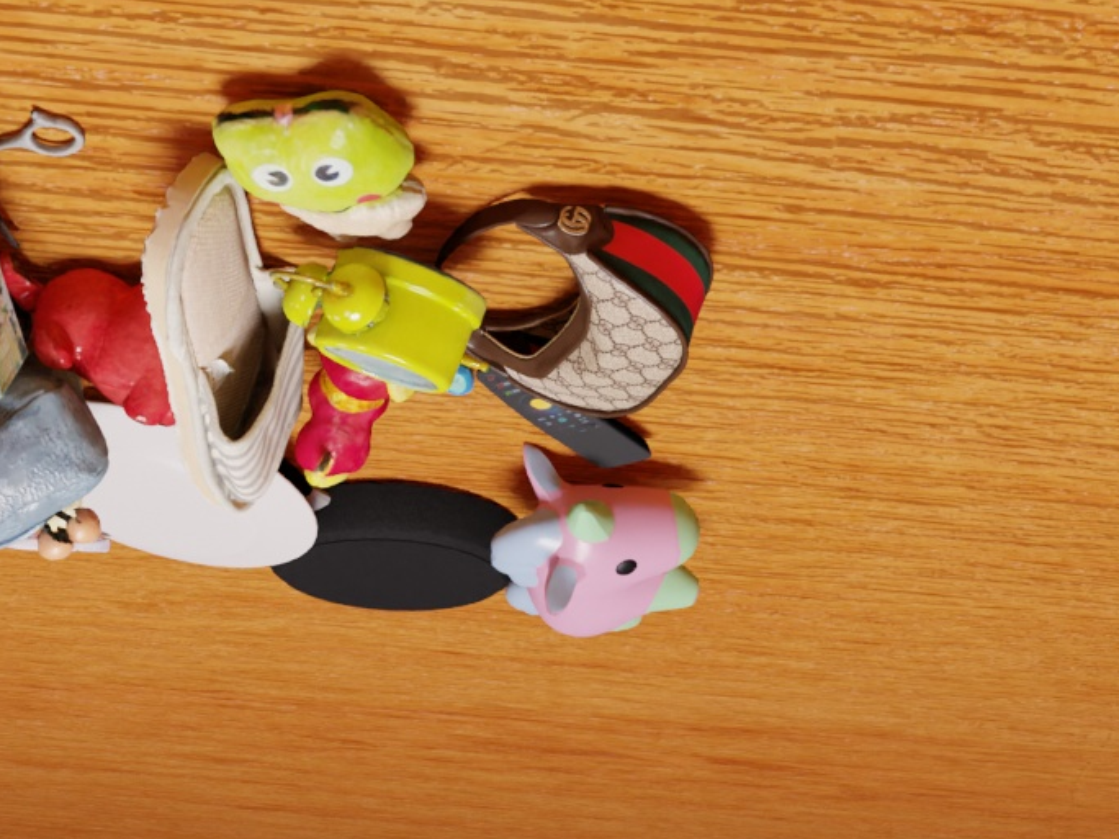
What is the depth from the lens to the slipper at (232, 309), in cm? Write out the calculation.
Opposite edges: (188, 163), (264, 492)
Real size across the line of sight: about 18.2 cm
Apparent size = sqrt((264 - 188)^2 + (492 - 163)^2) = 338 px
Focal length: about 1500 px
Distance = focal length * real size / apparent size = 1500 * 18.2 / 338 = 80.8 cm
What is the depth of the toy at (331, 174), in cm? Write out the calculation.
Opposite edges: (217, 151), (415, 151)
Real size across the line of sight: about 9.4 cm
Apparent size = 415 - 217 = 198 px
Distance = focal length * real size / apparent size = 1500 * 9.4 / 198 = 71.2 cm
